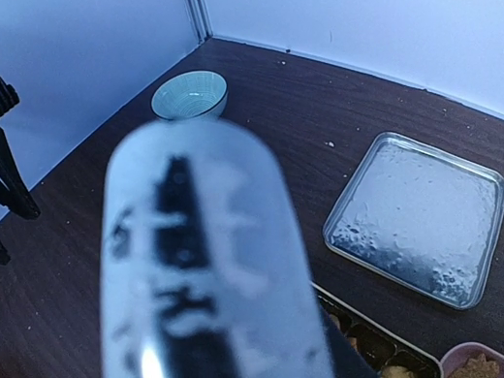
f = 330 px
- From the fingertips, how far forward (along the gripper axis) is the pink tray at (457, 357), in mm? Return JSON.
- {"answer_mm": 50}
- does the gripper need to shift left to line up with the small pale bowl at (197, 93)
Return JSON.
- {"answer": true}
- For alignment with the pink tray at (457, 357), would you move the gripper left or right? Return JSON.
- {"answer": "right"}
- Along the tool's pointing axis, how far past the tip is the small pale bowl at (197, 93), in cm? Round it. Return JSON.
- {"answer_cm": 42}
